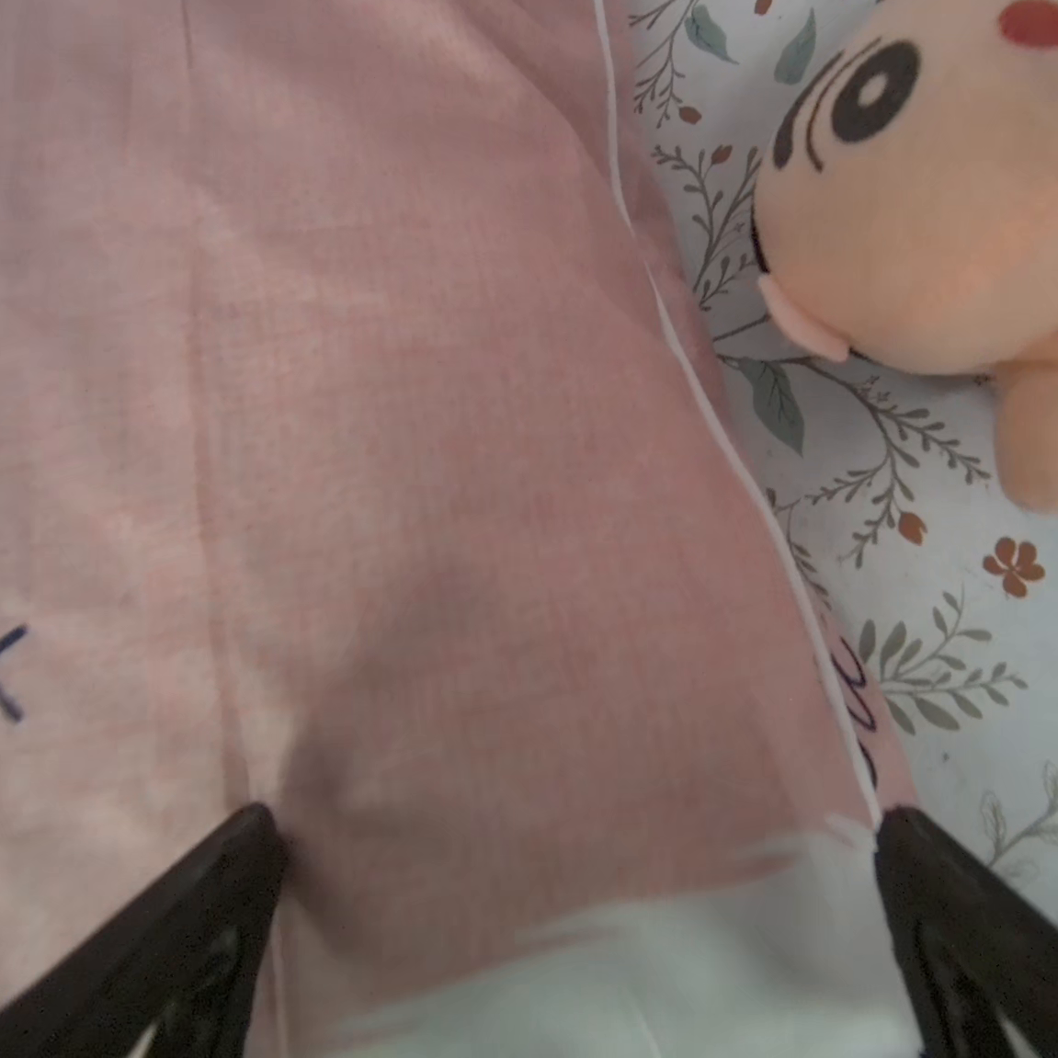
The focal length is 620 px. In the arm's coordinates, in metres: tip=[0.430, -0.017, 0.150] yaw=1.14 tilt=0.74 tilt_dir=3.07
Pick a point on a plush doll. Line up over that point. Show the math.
Plush doll: pixel (1039, 210)
Spot straight below the gripper: (697, 733)
Offset right in the picture ≈ 0.088 m
Offset up in the picture ≈ 0.115 m
Picture right, in the arm's axes = (cos(yaw), sin(yaw)) = (cos(1.14), sin(1.14)) = (0.418, 0.909)
Picture up, in the arm's axes = (-sin(yaw), cos(yaw)) = (-0.909, 0.418)
Move = offset right × picture right + offset up × picture up = 0.088 × (0.418, 0.909) + 0.115 × (-0.909, 0.418) = (-0.068, 0.128) m
Goal = tip + move = (0.430, -0.017) + (-0.068, 0.128) = (0.362, 0.111) m
Distance to move = √((-0.068)² + 0.128²) = 0.145 m
Lined up before moving (within 0.02 m)? 0.145 ≥ 0.02, so no
